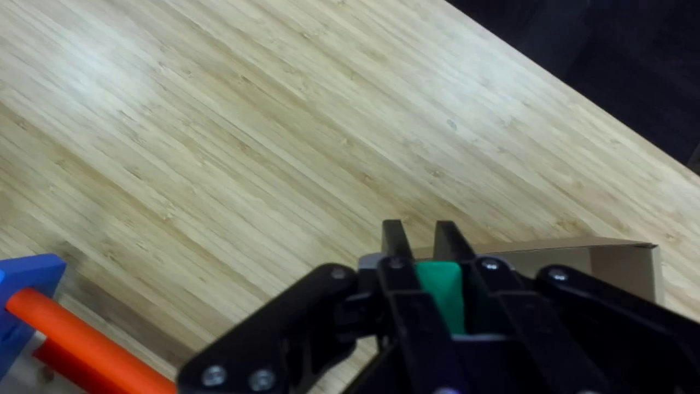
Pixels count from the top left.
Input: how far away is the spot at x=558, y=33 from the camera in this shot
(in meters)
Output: 1.252 meters
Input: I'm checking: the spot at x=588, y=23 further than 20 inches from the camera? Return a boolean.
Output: true
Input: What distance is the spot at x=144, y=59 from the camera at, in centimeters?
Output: 34.9 centimeters
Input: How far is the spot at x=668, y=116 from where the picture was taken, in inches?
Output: 48.7 inches
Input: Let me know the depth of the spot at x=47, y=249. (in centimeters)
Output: 34.9 centimeters
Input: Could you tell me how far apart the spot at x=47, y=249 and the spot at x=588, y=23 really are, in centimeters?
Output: 147.7 centimeters
